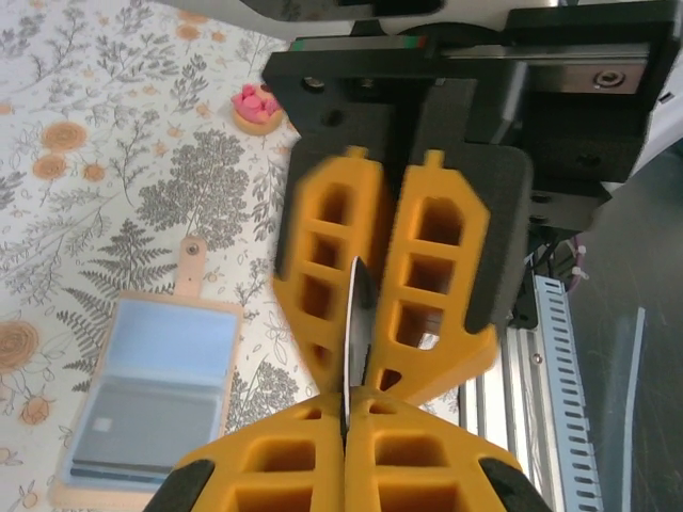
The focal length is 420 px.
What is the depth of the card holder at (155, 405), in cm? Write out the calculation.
True span ≈ 10.6 cm
Opposite edges: (98, 362), (227, 409)
Span in the image = √((227 - 98)² + (409 - 362)²) = 137 px
Distance from the camera = focal length · true span / span in the image = 420 · 10.6 / 137 = 32.5 cm
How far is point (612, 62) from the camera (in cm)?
8.9
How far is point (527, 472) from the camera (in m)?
0.361
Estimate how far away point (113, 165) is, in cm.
41.8
